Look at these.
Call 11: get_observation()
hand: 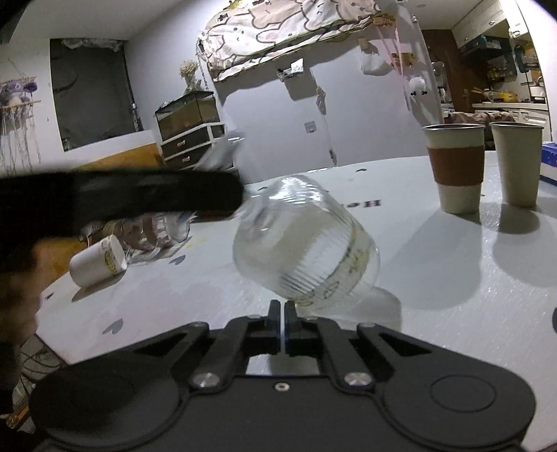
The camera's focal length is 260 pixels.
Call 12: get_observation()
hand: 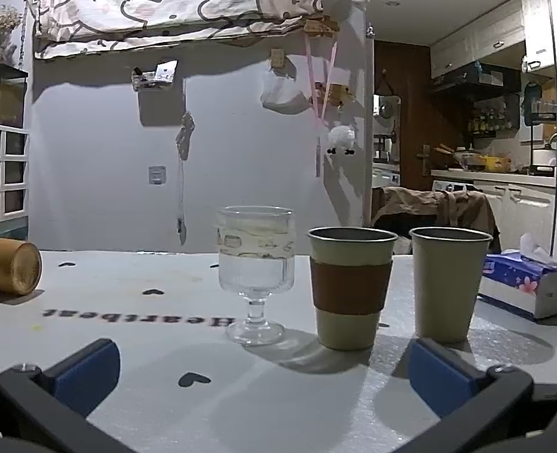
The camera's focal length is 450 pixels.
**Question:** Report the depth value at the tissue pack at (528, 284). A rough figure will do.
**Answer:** The depth is 0.45 meters.

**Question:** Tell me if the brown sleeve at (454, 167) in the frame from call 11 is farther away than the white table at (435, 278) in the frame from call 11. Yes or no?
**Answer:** yes

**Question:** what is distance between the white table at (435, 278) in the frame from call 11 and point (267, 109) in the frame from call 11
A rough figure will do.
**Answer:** Roughly 1.30 meters in a straight line.

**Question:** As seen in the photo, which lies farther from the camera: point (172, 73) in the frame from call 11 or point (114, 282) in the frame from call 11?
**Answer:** point (172, 73) in the frame from call 11

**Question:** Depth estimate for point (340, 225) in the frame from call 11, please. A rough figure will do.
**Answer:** Around 0.14 meters.

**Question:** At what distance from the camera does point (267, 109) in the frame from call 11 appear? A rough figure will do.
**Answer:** 1.24 meters, roughly.

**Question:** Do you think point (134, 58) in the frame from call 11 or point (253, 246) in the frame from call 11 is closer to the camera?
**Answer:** Point (253, 246) in the frame from call 11 is in front.

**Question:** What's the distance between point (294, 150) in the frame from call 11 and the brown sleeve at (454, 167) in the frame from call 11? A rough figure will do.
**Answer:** Looks like 1.15 meters.

